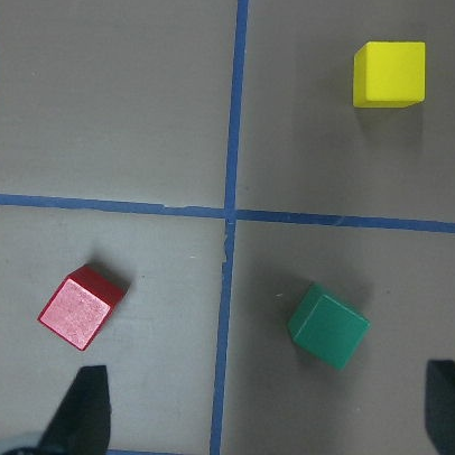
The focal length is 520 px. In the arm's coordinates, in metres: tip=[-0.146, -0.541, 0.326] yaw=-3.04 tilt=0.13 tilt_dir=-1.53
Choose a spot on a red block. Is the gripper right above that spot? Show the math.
Red block: at (86, 298)
Where the gripper would land: (236, 253)
Error right in the image ~ -0.129 m
Error up in the image ~ -0.030 m
Image right, in the arm's axes = (cos(yaw), sin(yaw)) = (cos(-3.04), sin(-3.04)) = (-0.995, -0.101)
Image up, in the arm's axes = (-sin(yaw), cos(yaw)) = (0.101, -0.995)
Move = error right * image right + error up * image up = -0.129 * (-0.995, -0.101) + (-0.030) * (0.101, -0.995) = (0.125, 0.043) m
New position = tip + move = (-0.146, -0.541) + (0.125, 0.043) = (-0.021, -0.498) m
Distance to move = sqrt(0.125**2 + 0.043**2) = 0.132 m
Lined up (within 0.02 m)? 0.132 >= 0.02, so no
